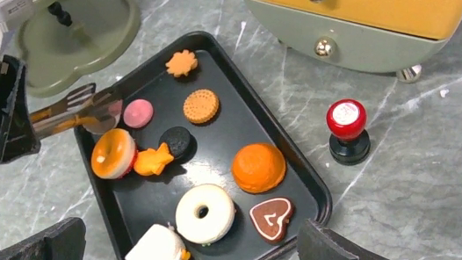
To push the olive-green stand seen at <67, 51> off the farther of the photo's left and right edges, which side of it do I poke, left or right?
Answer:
left
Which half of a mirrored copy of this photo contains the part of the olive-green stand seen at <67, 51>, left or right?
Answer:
right
